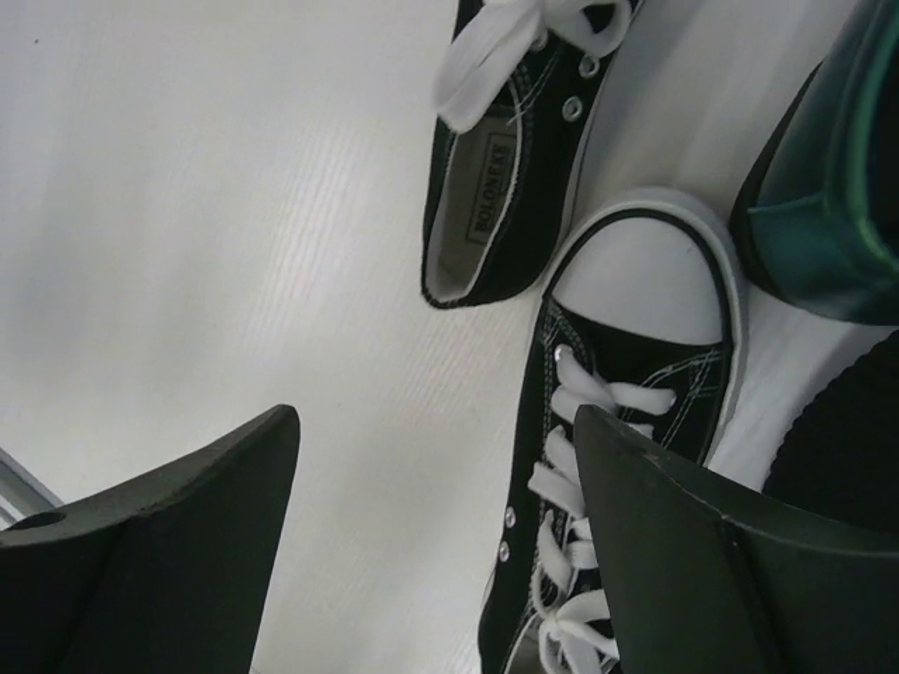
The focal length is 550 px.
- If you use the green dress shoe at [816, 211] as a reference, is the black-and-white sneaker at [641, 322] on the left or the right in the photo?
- left
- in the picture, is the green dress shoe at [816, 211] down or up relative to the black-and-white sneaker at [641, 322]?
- up
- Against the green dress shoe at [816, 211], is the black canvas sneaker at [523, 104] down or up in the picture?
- up
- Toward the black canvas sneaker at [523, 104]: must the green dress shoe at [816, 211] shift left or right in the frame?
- left
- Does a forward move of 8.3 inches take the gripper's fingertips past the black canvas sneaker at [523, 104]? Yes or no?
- yes
